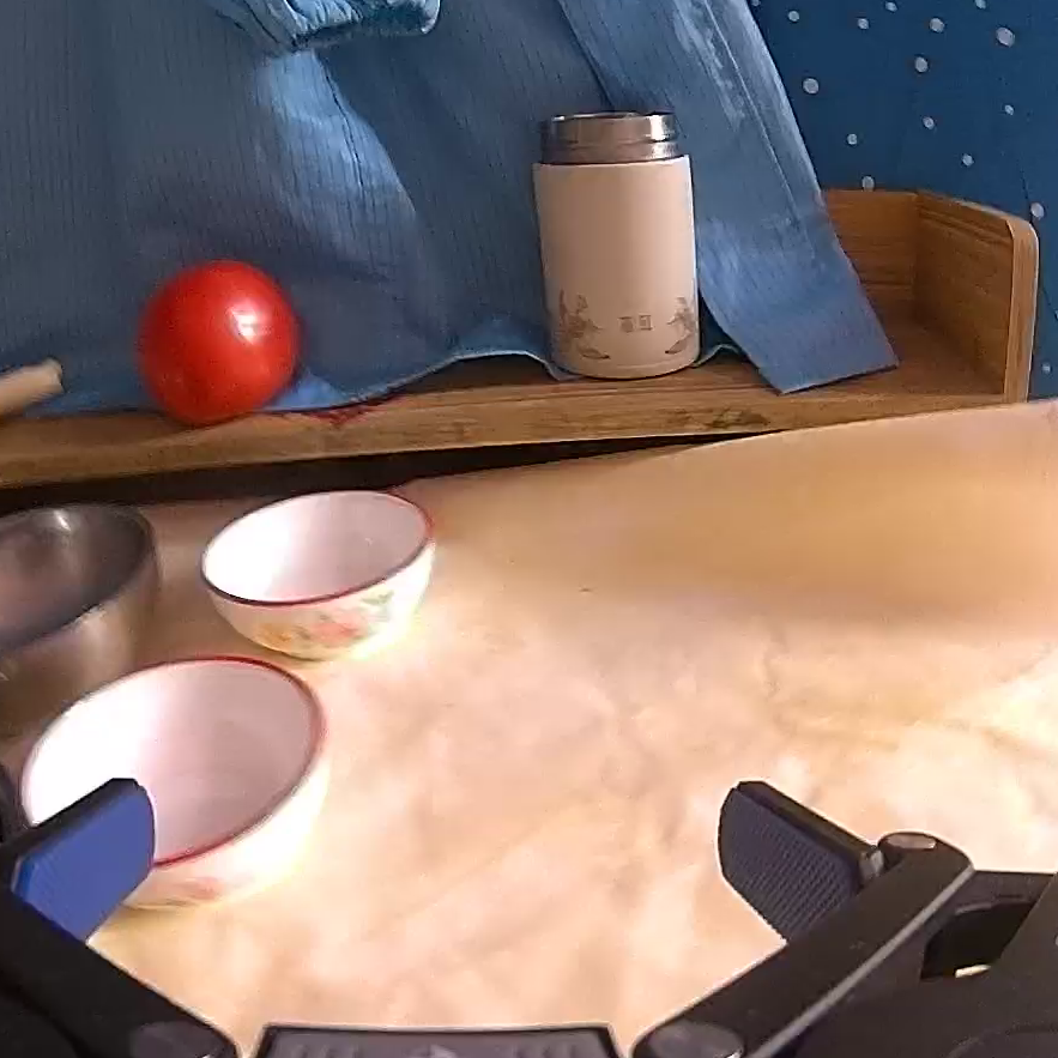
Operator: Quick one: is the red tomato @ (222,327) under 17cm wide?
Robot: yep
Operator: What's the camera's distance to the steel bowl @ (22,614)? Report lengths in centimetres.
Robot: 32.9
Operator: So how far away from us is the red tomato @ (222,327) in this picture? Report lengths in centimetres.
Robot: 34.9
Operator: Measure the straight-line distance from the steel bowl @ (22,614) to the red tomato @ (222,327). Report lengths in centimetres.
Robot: 14.2
